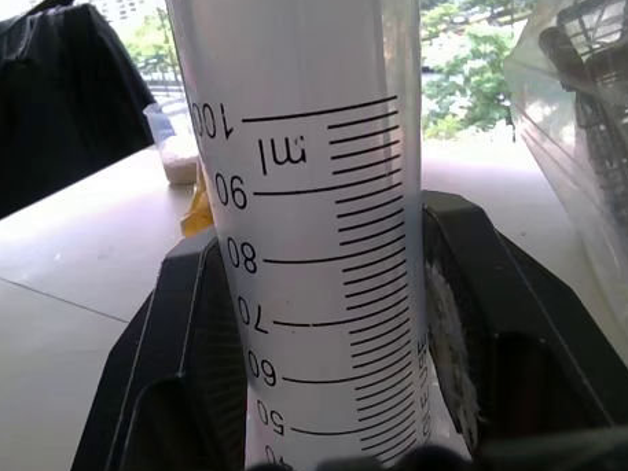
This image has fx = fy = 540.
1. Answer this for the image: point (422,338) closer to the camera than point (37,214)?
yes
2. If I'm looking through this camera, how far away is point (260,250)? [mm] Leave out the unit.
79
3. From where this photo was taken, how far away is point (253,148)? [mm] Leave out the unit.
73
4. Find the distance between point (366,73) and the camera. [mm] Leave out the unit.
70
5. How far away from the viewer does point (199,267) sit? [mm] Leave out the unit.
80
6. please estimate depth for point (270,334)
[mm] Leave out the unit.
85
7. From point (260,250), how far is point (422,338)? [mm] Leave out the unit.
31
